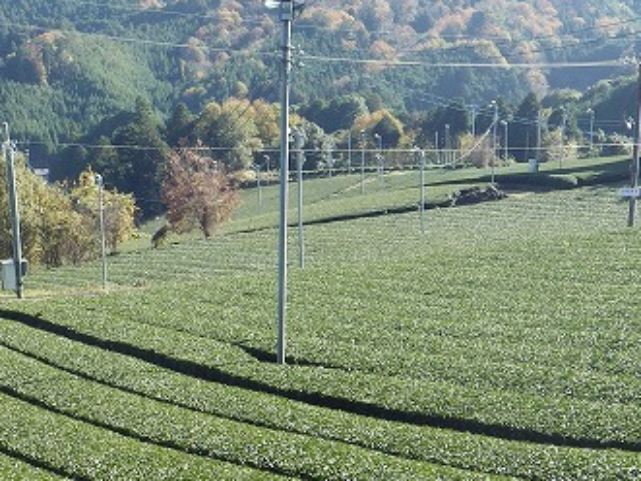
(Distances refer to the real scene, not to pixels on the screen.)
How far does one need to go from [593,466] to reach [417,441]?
413 centimetres

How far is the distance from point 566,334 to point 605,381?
19.8 feet

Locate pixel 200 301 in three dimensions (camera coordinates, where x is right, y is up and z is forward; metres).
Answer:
(-5.48, -2.80, 45.82)

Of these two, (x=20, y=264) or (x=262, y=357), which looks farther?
(x=20, y=264)

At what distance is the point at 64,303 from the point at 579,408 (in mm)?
27175

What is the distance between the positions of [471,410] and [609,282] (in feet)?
68.1

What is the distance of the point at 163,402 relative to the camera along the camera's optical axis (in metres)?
28.8

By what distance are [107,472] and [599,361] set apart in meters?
16.5

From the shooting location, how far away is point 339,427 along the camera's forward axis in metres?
25.4

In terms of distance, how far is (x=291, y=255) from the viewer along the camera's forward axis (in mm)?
72970

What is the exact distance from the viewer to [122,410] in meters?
26.9

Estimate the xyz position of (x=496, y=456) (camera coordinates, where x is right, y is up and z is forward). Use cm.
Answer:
(378, -471, 2250)

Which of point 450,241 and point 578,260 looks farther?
point 450,241

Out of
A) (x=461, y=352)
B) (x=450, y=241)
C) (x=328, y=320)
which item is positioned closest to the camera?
(x=461, y=352)

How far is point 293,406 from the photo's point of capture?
27.9 meters

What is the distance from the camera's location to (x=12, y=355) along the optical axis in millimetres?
34243

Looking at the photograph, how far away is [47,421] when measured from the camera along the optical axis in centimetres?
2540

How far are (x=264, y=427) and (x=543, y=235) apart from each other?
45.6m

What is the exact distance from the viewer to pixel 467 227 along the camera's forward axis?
7895 centimetres

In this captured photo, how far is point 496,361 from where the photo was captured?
105ft

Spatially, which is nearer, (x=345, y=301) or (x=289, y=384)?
(x=289, y=384)

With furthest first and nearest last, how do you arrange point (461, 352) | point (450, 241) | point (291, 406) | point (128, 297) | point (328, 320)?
1. point (450, 241)
2. point (128, 297)
3. point (328, 320)
4. point (461, 352)
5. point (291, 406)

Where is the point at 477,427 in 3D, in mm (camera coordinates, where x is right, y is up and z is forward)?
(3878, -4703, 25895)
